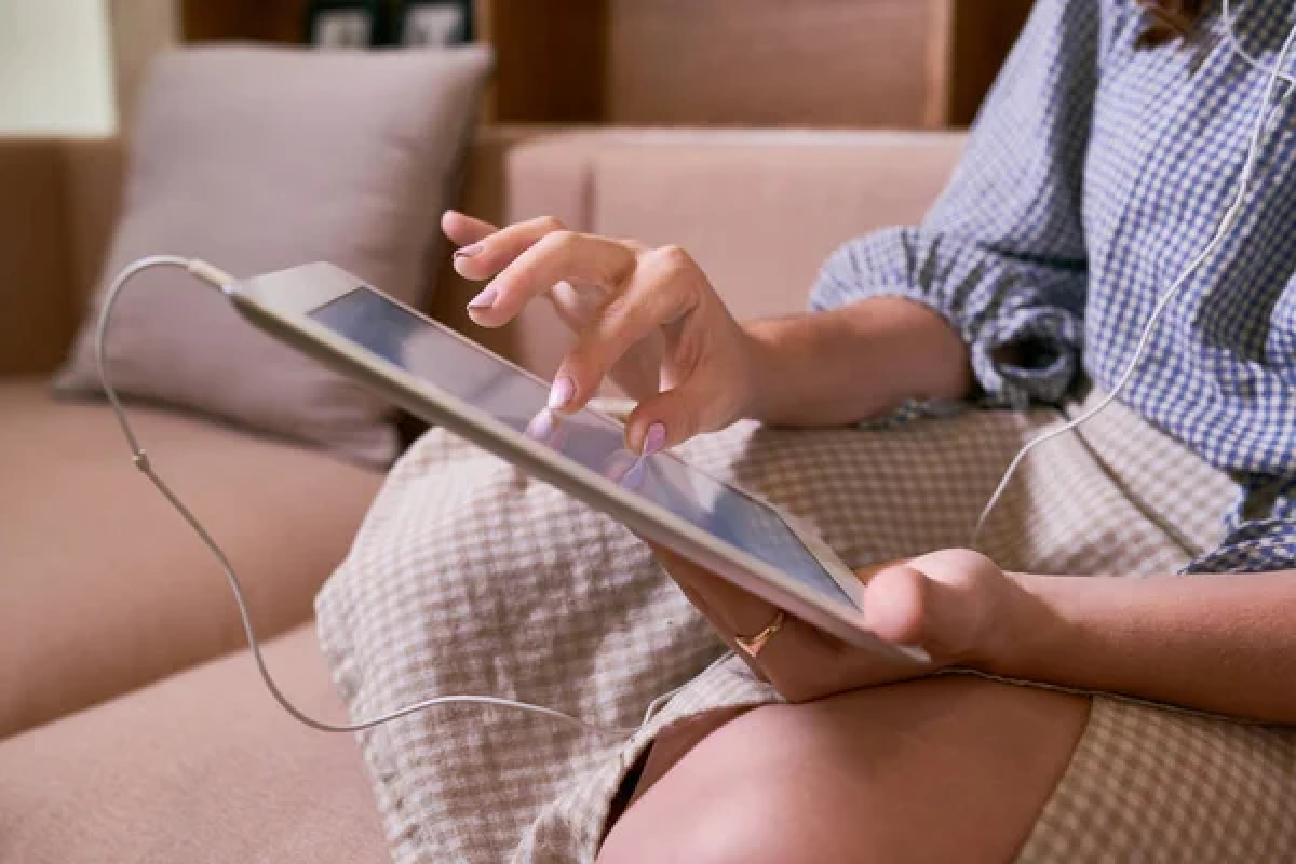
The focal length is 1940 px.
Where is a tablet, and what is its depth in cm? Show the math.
Pixel: (556, 439)
Edges: (232, 284), (899, 653)
Apparent size = sqrt((899 - 232)**2 + (653 - 284)**2) = 762 px
Real size ~ 22.8 cm
Distance = focal length * real size / apparent size = 1940 * 22.8 / 762 = 58.0 cm
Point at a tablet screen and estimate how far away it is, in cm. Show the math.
Pixel: (573, 430)
Edges: (331, 301), (849, 599)
Apparent size = sqrt((849 - 331)**2 + (599 - 301)**2) = 598 px
Real size ~ 19.2 cm
Distance = focal length * real size / apparent size = 1940 * 19.2 / 598 = 62.3 cm
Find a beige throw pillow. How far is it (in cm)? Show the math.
Pixel: (275, 212)
Edges: (167, 402), (383, 52)
Apparent size = sqrt((383 - 167)**2 + (402 - 52)**2) = 411 px
Real size ~ 28.3 cm
Distance = focal length * real size / apparent size = 1940 * 28.3 / 411 = 133.6 cm
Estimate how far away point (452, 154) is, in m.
1.332
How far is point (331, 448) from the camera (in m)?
1.300
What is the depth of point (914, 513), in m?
0.803
